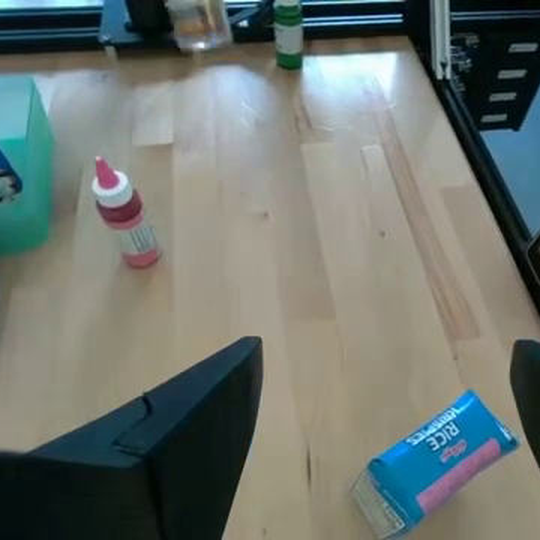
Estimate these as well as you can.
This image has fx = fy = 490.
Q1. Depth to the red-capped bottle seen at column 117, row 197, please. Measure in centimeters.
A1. 38.2 cm

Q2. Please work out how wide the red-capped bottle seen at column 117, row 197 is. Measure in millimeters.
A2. 35 mm

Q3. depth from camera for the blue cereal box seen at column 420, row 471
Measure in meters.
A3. 0.246 m

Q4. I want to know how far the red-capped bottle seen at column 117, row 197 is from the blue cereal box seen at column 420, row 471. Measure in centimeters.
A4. 30.3 cm

